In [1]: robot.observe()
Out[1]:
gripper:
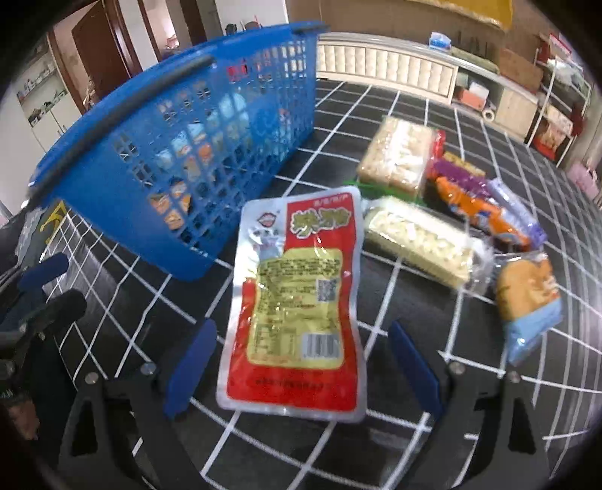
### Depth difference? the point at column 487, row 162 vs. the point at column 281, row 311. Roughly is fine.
About 62 mm.

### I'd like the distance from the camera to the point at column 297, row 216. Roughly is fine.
About 153 mm.

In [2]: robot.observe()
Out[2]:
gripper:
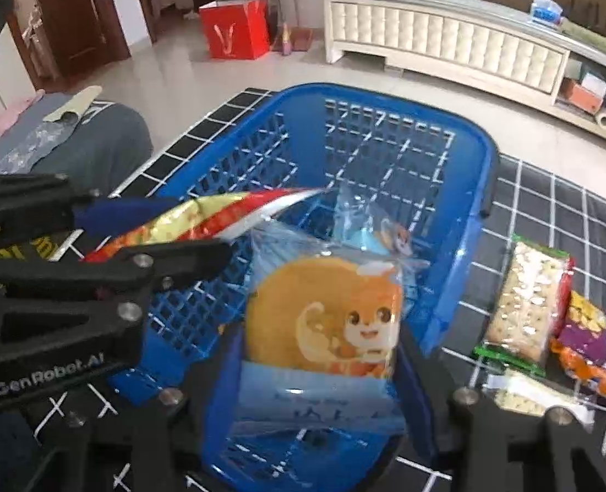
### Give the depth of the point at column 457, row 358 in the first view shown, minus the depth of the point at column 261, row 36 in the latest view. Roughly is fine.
-1557 mm.

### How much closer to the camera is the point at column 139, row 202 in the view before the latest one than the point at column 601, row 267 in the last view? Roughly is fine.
175 mm.

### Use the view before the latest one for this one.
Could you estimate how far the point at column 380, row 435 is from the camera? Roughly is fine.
About 93 mm.

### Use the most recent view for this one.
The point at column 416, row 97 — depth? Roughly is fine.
About 1303 mm.

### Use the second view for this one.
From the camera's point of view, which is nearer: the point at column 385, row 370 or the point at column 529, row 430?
The point at column 529, row 430.

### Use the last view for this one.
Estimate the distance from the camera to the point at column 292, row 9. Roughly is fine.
About 1704 mm.

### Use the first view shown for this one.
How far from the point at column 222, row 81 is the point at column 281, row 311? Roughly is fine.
About 133 mm.

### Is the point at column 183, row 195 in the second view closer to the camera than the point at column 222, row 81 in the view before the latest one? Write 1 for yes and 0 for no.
0

